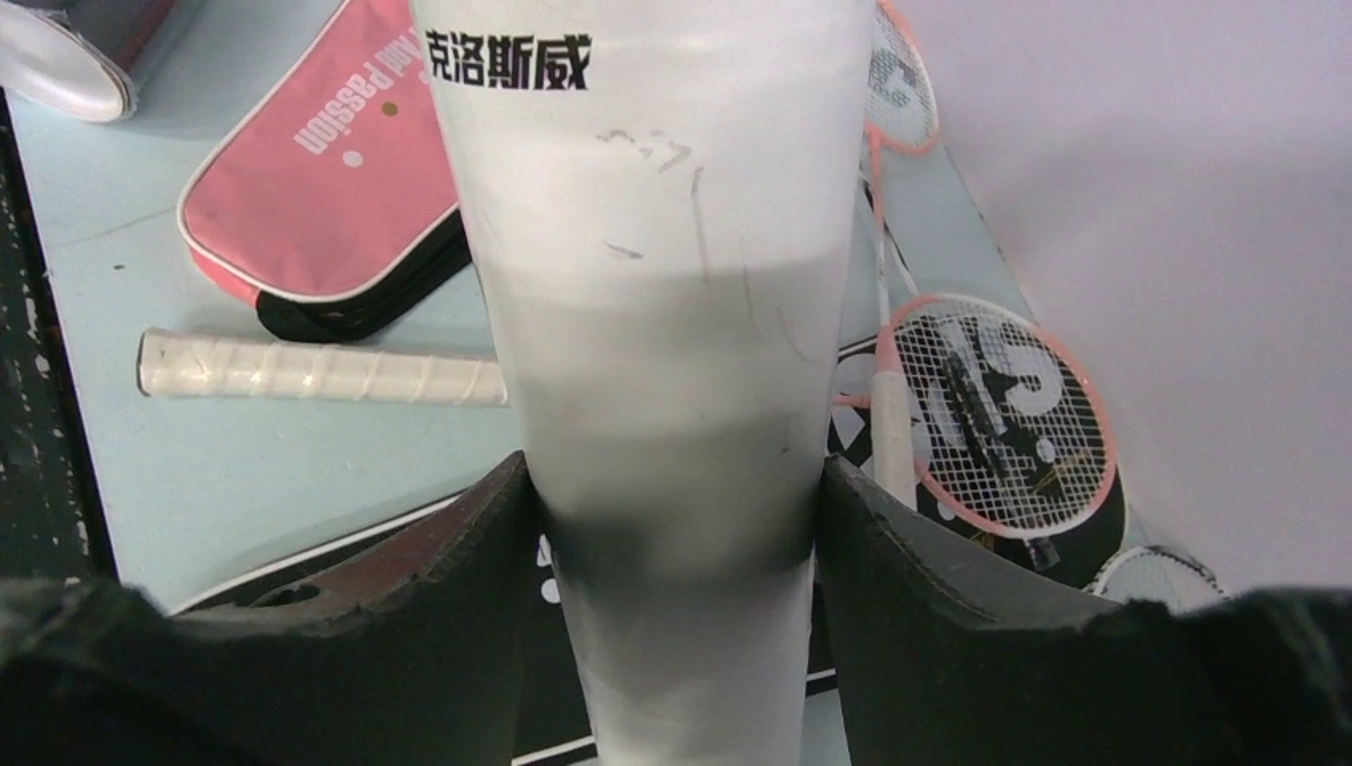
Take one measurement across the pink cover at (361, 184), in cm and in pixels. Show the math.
Real size ≈ 11.1 cm
Edges: (263, 99), (423, 237)
Size in the image = √((423 - 263)² + (237 - 99)²) = 211 px
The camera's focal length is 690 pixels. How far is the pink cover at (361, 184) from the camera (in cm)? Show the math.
Depth = focal length · real size / size in the image = 690 · 11.1 / 211 = 36.3 cm
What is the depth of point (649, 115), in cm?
7.7
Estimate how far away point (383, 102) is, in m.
0.39
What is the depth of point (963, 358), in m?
0.56
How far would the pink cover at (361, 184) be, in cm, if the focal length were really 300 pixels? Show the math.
Depth = focal length · real size / size in the image = 300 · 11.1 / 211 = 15.8 cm
